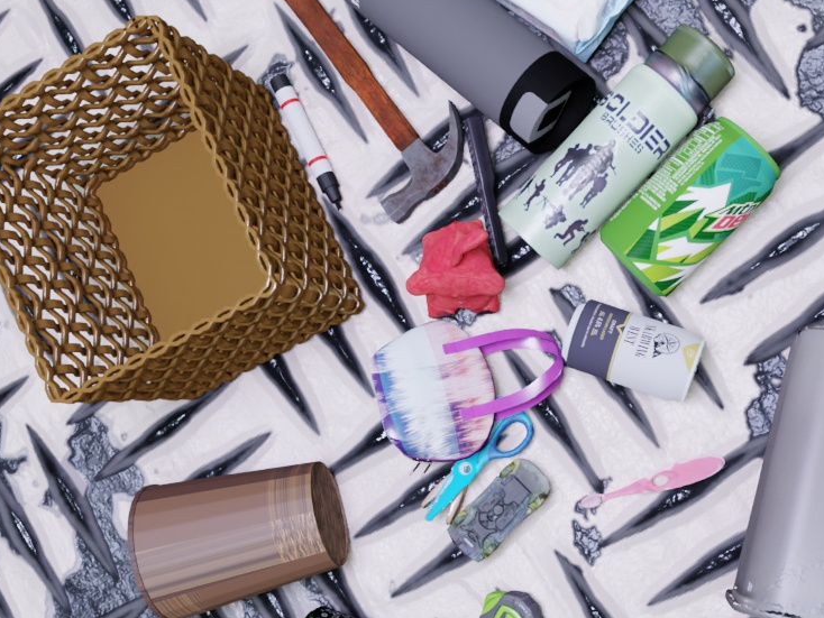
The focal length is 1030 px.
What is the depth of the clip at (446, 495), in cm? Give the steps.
Edge pixels: (459, 476), (428, 521)
Real span parallel to the image plane ≈ 5.1 cm
Span in the image = √((459 - 428)² + (521 - 476)²) = 55 px
Distance from the camera = focal length · real span / span in the image = 1030 · 5.1 / 55 = 95.5 cm
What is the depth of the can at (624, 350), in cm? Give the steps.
Edge pixels: (568, 331), (696, 371)
Real span parallel to the image plane ≈ 11.7 cm
Span in the image = √((696 - 568)² + (371 - 331)²) = 134 px
Distance from the camera = focal length · real span / span in the image = 1030 · 11.7 / 134 = 89.9 cm
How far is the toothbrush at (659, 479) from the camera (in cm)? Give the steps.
Edge pixels: (578, 503), (724, 463)
Real span parallel to the image plane ≈ 13.6 cm
Span in the image = √((724 - 578)² + (503 - 463)²) = 151 px
Distance from the camera = focal length · real span / span in the image = 1030 · 13.6 / 151 = 92.8 cm
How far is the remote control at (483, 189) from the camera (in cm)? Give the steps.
Edge pixels: (471, 113), (503, 268)
Real span parallel to the image plane ≈ 14.7 cm
Span in the image = √((503 - 471)² + (268 - 113)²) = 158 px
Distance from the camera = focal length · real span / span in the image = 1030 · 14.7 / 158 = 95.8 cm
